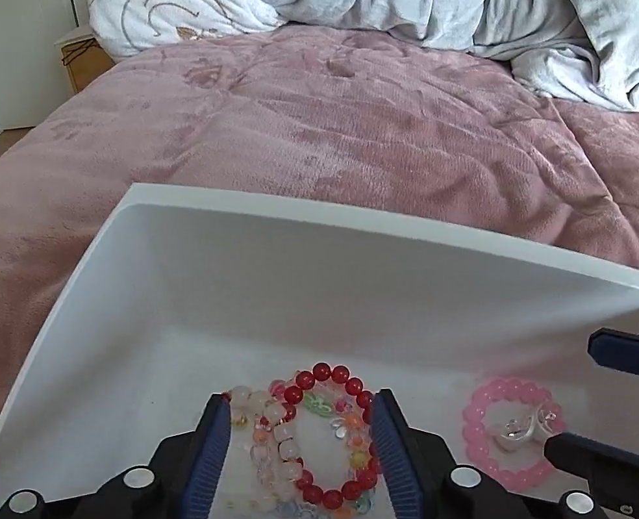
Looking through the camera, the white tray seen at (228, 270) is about 18.2 cm away.
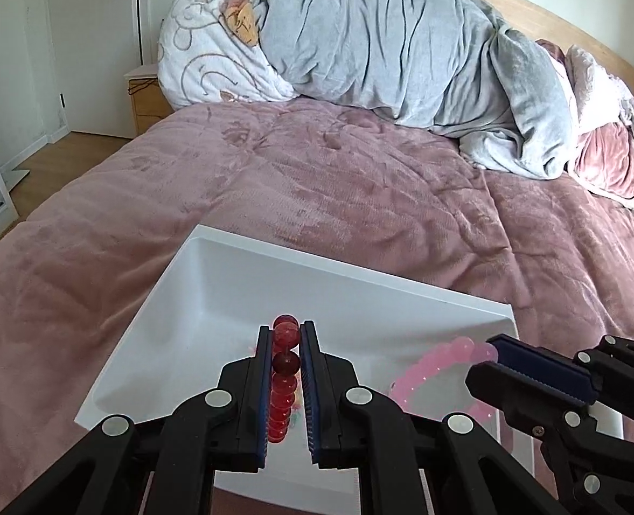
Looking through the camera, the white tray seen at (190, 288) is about 27.4 cm away.
